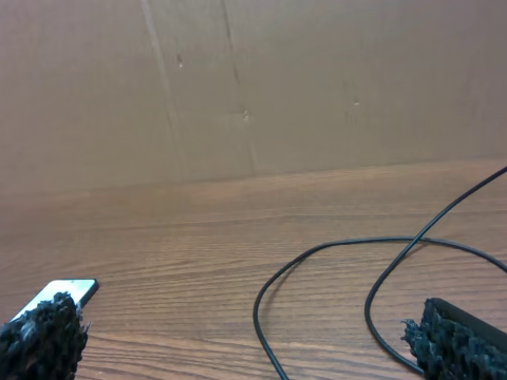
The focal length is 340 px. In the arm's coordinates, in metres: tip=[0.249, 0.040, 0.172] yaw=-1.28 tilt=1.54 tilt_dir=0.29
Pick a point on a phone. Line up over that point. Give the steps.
Phone: at (81, 288)
Spot straight below the gripper: below the picture
Offset right in the picture: about -0.251 m
Offset up in the picture: about 0.253 m
Picture right, in the arm's axes = (cos(yaw), sin(yaw)) = (cos(-1.28), sin(-1.28)) = (0.287, -0.958)
Picture up, in the arm's axes = (-sin(yaw), cos(yaw)) = (0.958, 0.287)
Move = offset right * picture right + offset up * picture up = -0.251 * (0.287, -0.958) + 0.253 * (0.958, 0.287) = (0.170, 0.313) m
Target = tip + move = (0.249, 0.040) + (0.170, 0.313) = (0.419, 0.353) m
Length of the move = sqrt(0.170^2 + 0.313^2) = 0.356 m
Lined up before the move (within 0.02 m)? 0.356 >= 0.02, so no
